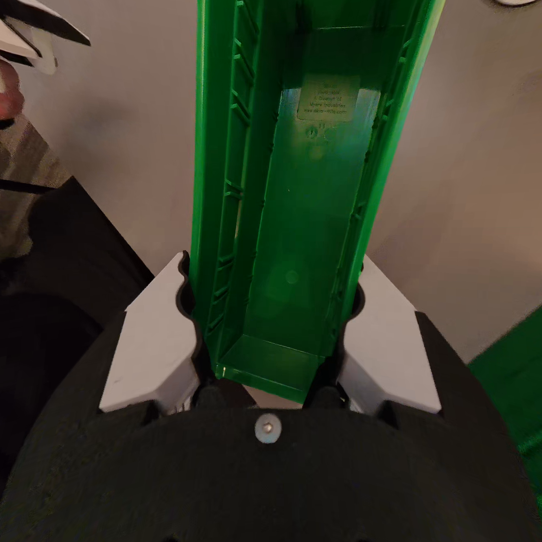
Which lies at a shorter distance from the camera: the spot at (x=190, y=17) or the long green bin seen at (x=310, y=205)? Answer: the long green bin seen at (x=310, y=205)
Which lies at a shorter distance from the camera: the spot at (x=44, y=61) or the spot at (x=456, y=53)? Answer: the spot at (x=456, y=53)
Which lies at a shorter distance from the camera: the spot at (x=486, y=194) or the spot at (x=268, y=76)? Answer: the spot at (x=268, y=76)
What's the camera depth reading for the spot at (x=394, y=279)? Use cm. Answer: 24.9 cm
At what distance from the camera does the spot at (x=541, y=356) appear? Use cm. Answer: 18.1 cm
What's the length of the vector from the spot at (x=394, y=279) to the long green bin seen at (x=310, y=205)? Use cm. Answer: 14.0 cm
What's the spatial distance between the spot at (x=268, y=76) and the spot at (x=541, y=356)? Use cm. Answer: 29.4 cm
